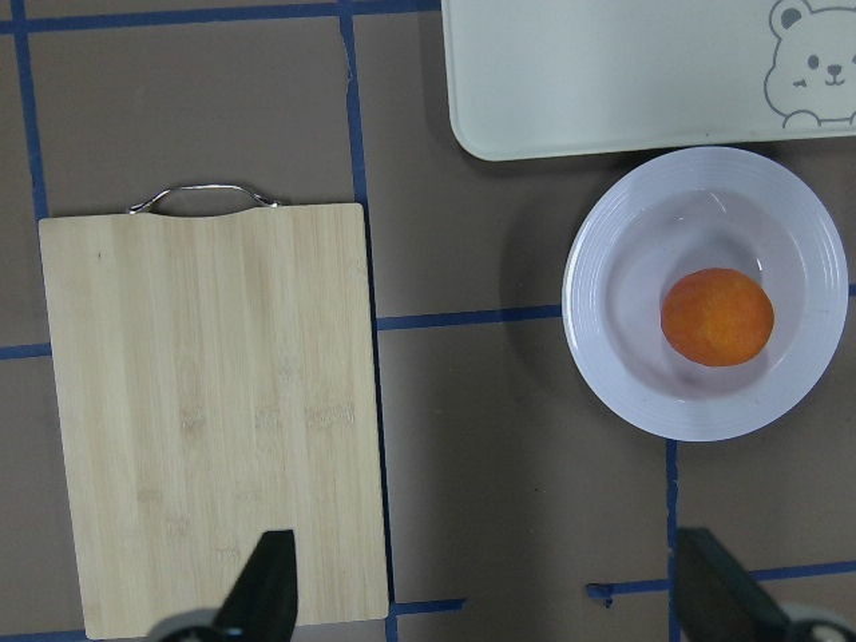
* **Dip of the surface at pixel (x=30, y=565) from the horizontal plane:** 0 degrees
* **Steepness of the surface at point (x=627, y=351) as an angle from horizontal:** 33 degrees
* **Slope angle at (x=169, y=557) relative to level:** 2 degrees
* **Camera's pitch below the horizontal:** 84 degrees
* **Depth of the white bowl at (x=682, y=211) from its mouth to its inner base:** 2.9 cm
